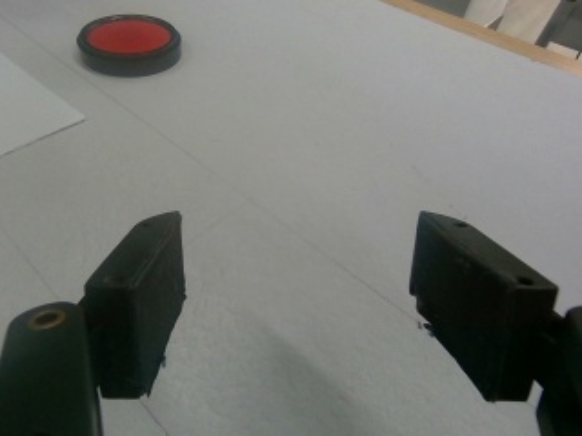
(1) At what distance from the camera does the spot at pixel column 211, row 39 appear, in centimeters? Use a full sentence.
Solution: In this image, the depth of the spot at pixel column 211, row 39 is roughly 30.1 centimeters.
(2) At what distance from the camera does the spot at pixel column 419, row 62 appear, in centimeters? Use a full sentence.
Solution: In this image, the depth of the spot at pixel column 419, row 62 is roughly 31.5 centimeters.
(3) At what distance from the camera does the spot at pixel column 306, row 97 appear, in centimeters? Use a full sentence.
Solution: In this image, the depth of the spot at pixel column 306, row 97 is roughly 26.1 centimeters.
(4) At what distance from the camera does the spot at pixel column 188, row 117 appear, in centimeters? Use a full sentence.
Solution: In this image, the depth of the spot at pixel column 188, row 117 is roughly 23.0 centimeters.
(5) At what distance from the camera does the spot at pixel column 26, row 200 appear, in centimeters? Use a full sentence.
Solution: In this image, the depth of the spot at pixel column 26, row 200 is roughly 17.2 centimeters.
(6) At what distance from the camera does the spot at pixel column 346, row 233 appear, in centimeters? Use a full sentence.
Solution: In this image, the depth of the spot at pixel column 346, row 233 is roughly 18.5 centimeters.
